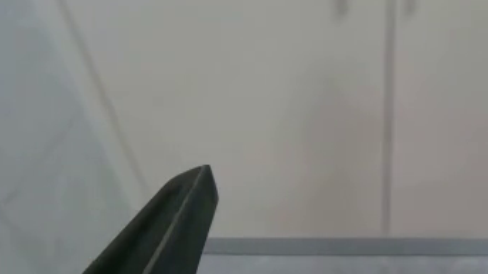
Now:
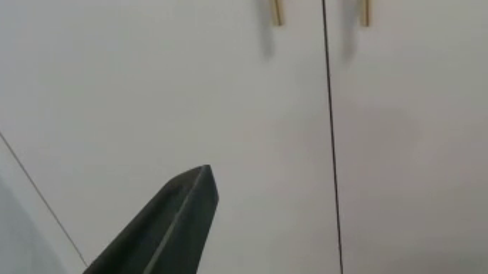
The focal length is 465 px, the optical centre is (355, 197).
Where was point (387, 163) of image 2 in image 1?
[435, 110]
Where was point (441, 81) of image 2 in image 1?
[487, 33]
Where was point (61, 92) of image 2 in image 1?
[159, 46]
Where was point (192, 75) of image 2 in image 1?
[275, 29]
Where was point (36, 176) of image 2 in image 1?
[123, 127]
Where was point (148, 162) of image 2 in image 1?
[225, 111]
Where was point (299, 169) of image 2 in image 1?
[358, 116]
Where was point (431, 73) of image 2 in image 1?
[479, 25]
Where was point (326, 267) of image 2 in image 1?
[372, 214]
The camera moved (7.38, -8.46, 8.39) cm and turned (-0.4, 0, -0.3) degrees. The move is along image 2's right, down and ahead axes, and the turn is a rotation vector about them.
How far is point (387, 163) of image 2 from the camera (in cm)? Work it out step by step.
Same point in image 1: (435, 110)
Lens distortion: small
Corrected for the turn = (435, 110) rotated by (0.4, 0, 0.3) degrees = (436, 107)
Parallax in y = 107 - 163 = -56 px
Pixels from centre = 107 - 197 = -90 px
Depth = (focal length · move down - pixels from centre · move ahead) / parallax = (465 · (-8.46) - (-90) · 8.39) / (-56) = (-3933.9 - (-755.1)) / (-56) = -3178.8 / (-56) = 56.8 cm
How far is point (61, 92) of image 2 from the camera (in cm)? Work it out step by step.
Same point in image 1: (159, 46)
Lens distortion: small
Corrected for the turn = (159, 46) rotated by (0.4, 0, 0.3) degrees = (159, 41)
Parallax in x = 159 - 61 = 98 px
Pixels from centre = 159 - 355 = -196 px
Depth = (focal length · move right - pixels from centre · move ahead) / parallax = (465 · 7.38 - (-196) · 8.39) / 98 = (3431.7 - (-1644.44)) / 98 = 5076.14 / 98 = 51.8 cm
